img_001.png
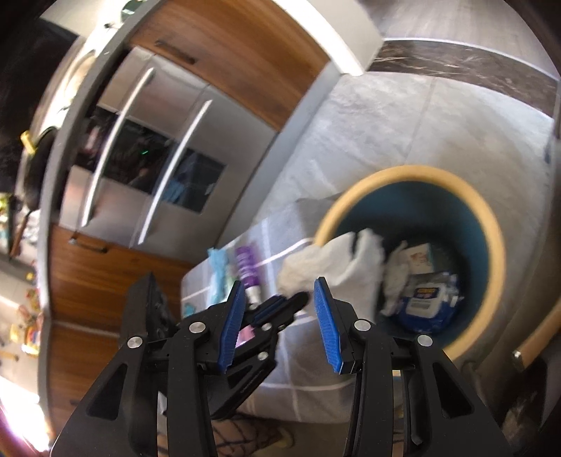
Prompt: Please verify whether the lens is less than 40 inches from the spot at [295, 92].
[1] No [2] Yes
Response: [2] Yes

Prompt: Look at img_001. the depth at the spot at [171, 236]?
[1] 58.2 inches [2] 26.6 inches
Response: [2] 26.6 inches

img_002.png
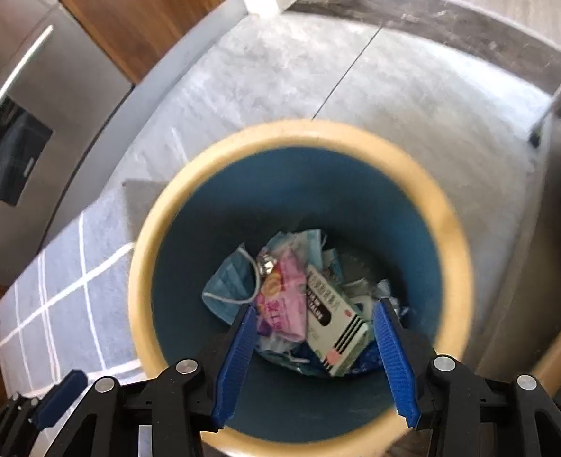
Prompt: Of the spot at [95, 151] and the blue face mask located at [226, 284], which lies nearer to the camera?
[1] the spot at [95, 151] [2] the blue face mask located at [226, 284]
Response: [2] the blue face mask located at [226, 284]

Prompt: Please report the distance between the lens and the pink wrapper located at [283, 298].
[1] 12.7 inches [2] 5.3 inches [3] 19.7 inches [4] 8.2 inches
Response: [1] 12.7 inches

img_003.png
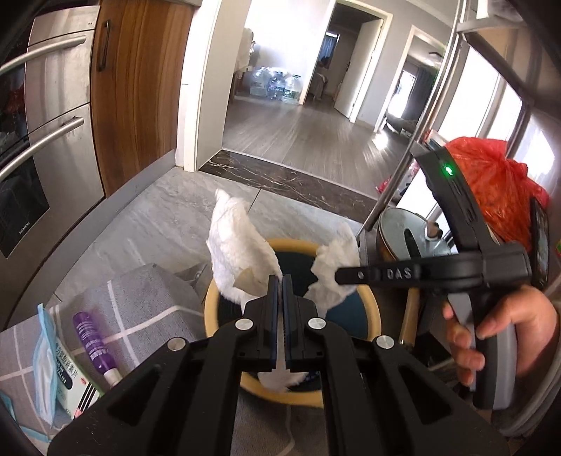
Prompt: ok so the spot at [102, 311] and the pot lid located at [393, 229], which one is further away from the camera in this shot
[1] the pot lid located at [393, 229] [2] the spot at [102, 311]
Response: [1] the pot lid located at [393, 229]

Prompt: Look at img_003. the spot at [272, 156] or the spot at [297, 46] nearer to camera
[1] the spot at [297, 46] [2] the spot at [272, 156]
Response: [2] the spot at [272, 156]

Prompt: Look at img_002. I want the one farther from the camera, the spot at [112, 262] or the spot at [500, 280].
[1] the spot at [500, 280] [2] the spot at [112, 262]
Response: [1] the spot at [500, 280]

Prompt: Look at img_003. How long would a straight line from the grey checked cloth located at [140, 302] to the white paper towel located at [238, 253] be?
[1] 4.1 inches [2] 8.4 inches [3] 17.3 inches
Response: [2] 8.4 inches

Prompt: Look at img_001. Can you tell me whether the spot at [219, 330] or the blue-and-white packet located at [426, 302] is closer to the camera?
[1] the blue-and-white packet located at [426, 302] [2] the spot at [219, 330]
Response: [2] the spot at [219, 330]

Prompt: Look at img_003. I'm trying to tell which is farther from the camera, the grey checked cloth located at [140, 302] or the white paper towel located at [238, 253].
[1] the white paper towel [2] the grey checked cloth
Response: [2] the grey checked cloth

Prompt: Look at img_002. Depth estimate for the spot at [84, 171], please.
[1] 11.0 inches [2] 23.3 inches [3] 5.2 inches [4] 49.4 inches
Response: [2] 23.3 inches

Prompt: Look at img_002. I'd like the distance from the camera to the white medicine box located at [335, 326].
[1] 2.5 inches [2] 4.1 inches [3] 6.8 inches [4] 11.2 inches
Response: [4] 11.2 inches

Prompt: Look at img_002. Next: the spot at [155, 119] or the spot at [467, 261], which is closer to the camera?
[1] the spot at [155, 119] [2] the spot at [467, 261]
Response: [2] the spot at [467, 261]

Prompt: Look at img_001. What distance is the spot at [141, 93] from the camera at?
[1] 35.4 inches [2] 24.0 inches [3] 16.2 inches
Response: [3] 16.2 inches

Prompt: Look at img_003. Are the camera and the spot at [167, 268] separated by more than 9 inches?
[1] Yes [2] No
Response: [1] Yes

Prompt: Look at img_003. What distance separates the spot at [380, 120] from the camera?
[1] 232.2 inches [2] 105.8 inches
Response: [2] 105.8 inches

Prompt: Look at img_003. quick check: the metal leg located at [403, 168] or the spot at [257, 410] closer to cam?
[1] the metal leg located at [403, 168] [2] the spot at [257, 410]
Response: [2] the spot at [257, 410]

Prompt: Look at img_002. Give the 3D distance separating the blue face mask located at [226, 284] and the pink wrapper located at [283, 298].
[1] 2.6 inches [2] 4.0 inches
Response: [1] 2.6 inches

